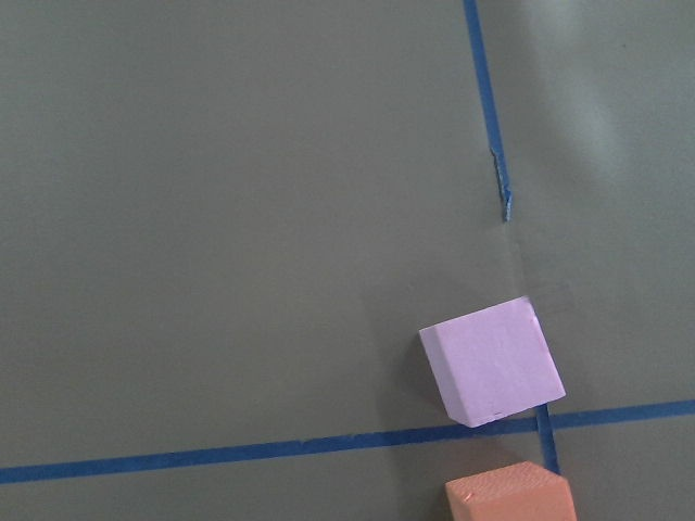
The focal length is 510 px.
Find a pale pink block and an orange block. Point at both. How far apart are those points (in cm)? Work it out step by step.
Pale pink block: at (491, 360), depth ≈ 29.8 cm
Orange block: at (522, 491), depth ≈ 29.1 cm
Gap in the image plane ≈ 7.6 cm
Depth gap = 29.8 − 29.1 = 0.7 cm
Distance = √(gap in the image plane² + depth gap²) = √(7.6² + 0.7²) = 7.6 cm
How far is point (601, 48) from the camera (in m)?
0.409
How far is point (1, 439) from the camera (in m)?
0.336
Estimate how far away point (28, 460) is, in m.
0.334
